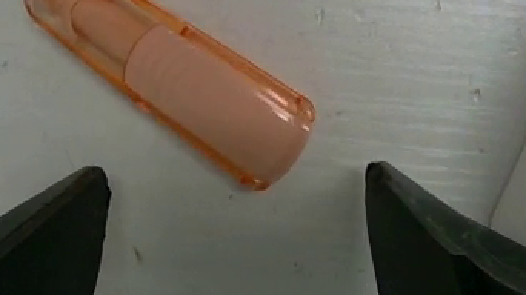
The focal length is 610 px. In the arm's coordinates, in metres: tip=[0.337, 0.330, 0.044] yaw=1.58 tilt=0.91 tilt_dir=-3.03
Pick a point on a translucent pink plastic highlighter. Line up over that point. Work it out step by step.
Translucent pink plastic highlighter: pixel (242, 117)
Where the gripper would land: (240, 175)
Gap right in the picture ≈ 0.001 m
Gap up in the picture ≈ 0.015 m
Picture right, in the arm's axes = (cos(yaw), sin(yaw)) = (cos(1.58), sin(1.58)) = (-0.009, 1.000)
Picture up, in the arm's axes = (-sin(yaw), cos(yaw)) = (-1.000, -0.009)
Move = gap right × picture right + gap up × picture up = 0.001 × (-0.009, 1.000) + 0.015 × (-1.000, -0.009) = (-0.015, 0.001) m
Target = tip + move = (0.337, 0.330) + (-0.015, 0.001) = (0.322, 0.331) m
Distance to move = √((-0.015)² + 0.001²) = 0.015 m
Lined up before the move (within 0.02 m)? 0.015 < 0.02, so yes
